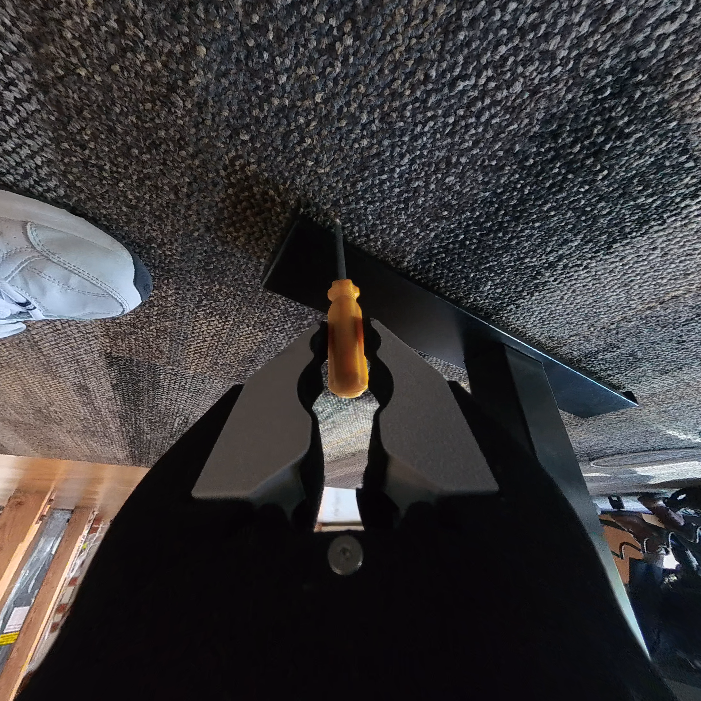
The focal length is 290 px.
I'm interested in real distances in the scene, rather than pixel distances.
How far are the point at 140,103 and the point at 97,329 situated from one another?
29.6 centimetres

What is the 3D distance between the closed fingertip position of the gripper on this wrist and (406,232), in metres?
0.12

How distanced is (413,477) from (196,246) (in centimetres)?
26.2

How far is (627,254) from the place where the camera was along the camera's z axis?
0.24 meters

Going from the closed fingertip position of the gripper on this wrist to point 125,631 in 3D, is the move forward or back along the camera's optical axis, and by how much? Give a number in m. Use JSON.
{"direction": "back", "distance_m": 0.111}

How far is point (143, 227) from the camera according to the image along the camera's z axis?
236mm

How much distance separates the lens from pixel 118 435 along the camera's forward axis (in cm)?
76.8

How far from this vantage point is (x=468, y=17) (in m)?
0.14

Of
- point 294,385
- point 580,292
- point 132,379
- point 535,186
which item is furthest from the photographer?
point 132,379

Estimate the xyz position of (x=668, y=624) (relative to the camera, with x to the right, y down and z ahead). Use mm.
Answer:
(1301, 1120, 1204)

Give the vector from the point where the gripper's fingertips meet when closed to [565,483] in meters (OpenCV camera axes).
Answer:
(0.188, 0.129, 0.101)

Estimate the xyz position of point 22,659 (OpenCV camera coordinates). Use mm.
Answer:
(-3421, 3231, 3071)

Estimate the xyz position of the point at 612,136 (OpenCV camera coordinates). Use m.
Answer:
(0.155, -0.127, 0.174)

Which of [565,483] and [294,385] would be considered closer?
[294,385]

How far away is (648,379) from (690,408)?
0.638ft

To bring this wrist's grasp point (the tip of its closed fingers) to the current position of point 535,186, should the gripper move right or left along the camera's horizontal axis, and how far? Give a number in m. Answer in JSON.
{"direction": "right", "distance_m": 0.127}

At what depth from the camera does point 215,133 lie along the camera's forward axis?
17.9 cm

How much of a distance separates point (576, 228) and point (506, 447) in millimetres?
236

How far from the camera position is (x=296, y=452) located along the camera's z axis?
0.07 m

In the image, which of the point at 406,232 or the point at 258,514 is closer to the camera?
the point at 258,514

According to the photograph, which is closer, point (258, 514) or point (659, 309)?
point (258, 514)

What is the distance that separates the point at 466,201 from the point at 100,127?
0.782 feet

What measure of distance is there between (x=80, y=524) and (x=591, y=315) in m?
5.50

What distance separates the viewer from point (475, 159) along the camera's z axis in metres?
0.19

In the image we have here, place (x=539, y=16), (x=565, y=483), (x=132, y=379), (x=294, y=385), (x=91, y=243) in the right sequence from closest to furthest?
(x=294, y=385) < (x=539, y=16) < (x=91, y=243) < (x=565, y=483) < (x=132, y=379)

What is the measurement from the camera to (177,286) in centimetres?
29.3

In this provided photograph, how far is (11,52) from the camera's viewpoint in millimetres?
150
